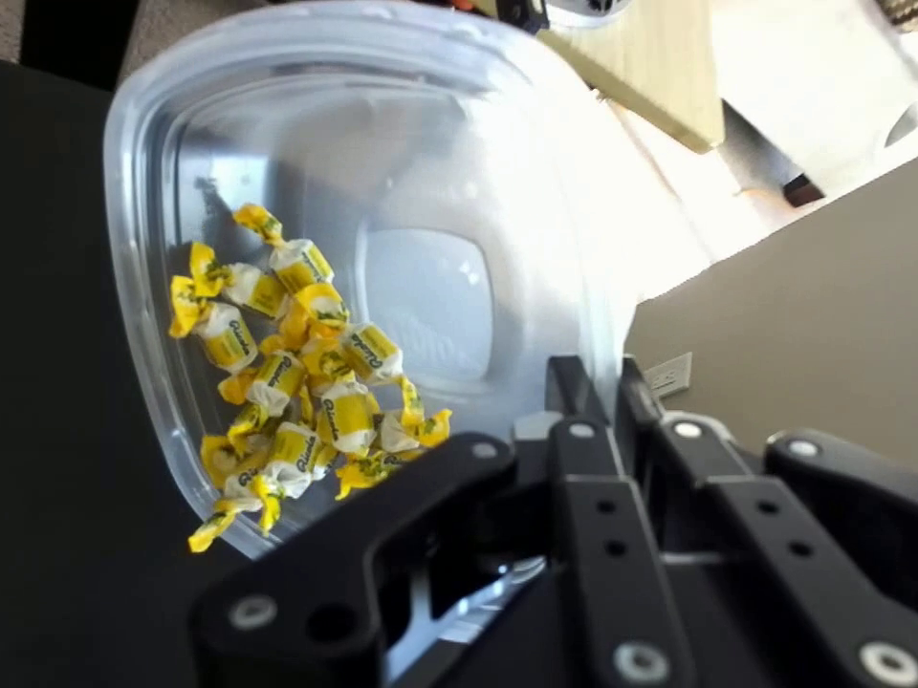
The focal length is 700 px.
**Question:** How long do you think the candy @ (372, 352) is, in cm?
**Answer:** 2 centimetres.

